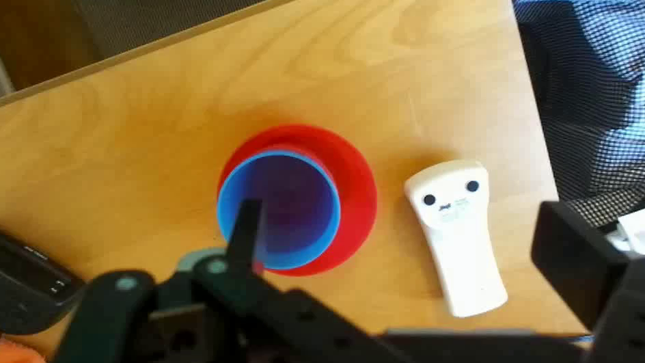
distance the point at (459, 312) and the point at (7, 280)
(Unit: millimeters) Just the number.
364

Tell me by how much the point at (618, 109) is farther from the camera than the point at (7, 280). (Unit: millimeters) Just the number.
381

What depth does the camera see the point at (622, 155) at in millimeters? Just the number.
782

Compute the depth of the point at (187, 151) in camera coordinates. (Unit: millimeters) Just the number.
406

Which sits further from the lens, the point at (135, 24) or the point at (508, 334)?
point at (135, 24)

